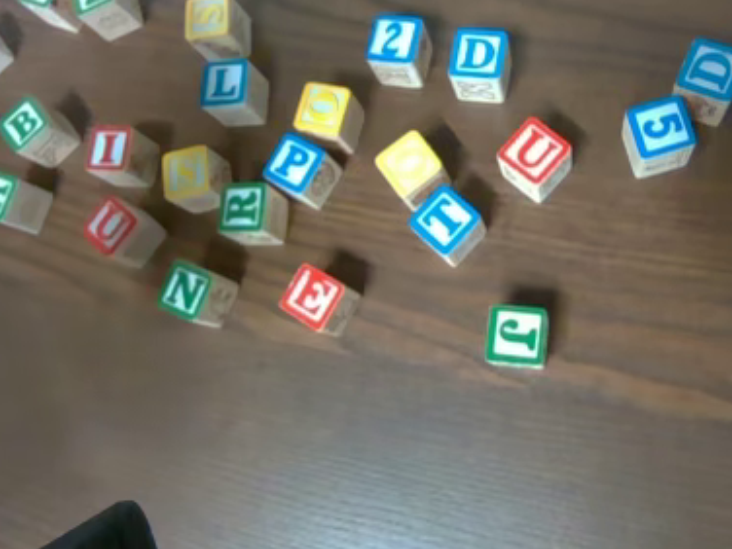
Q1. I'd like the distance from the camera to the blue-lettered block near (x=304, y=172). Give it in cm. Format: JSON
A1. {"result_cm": 36.8}

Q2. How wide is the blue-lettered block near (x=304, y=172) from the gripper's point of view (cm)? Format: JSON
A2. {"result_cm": 4.1}

